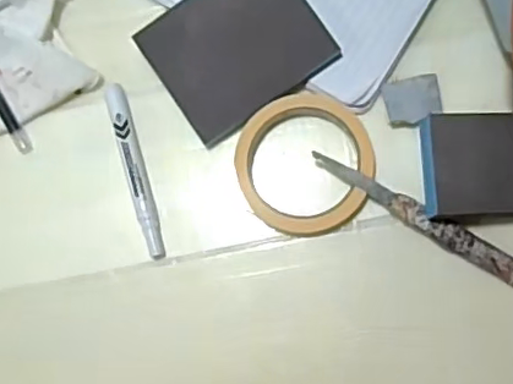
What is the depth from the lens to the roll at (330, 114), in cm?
48.7
